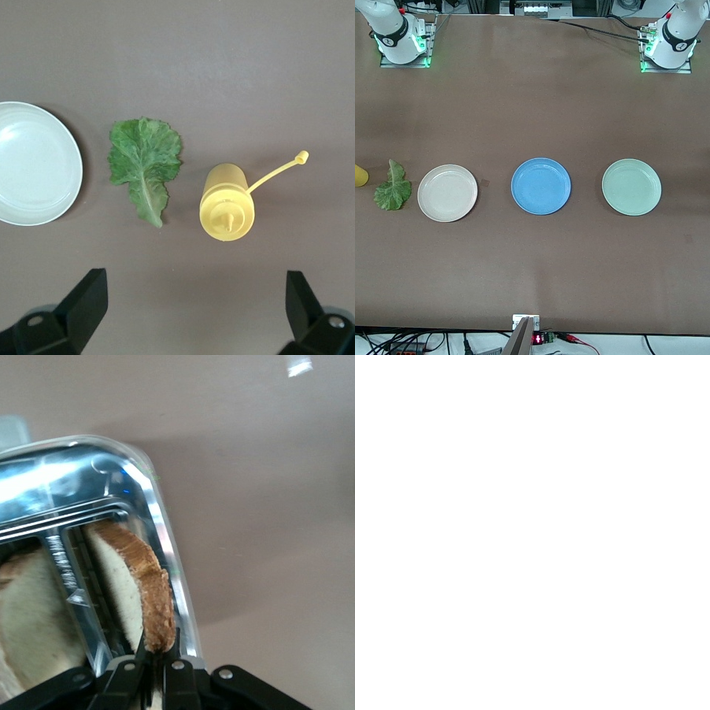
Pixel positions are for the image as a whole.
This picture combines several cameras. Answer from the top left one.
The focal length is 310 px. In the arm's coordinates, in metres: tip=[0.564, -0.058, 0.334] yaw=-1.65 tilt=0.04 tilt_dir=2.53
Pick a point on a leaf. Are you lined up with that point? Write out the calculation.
Leaf: pixel (145, 167)
Where the gripper would land: (212, 197)
Error right in the image ≈ -0.110 m
Error up in the image ≈ 0.013 m
Image right, in the arm's axes = (cos(yaw), sin(yaw)) = (cos(-1.65), sin(-1.65)) = (-0.079, -0.997)
Image up, in the arm's axes = (-sin(yaw), cos(yaw)) = (0.997, -0.079)
Move = error right × image right + error up × image up = -0.110 × (-0.079, -0.997) + 0.013 × (0.997, -0.079) = (0.022, 0.109) m
Goal = tip + move = (0.564, -0.058) + (0.022, 0.109) = (0.586, 0.051) m
Distance to move = √(0.022² + 0.109²) = 0.111 m
Lined up (within 0.02 m)? 0.111 ≥ 0.02, so no
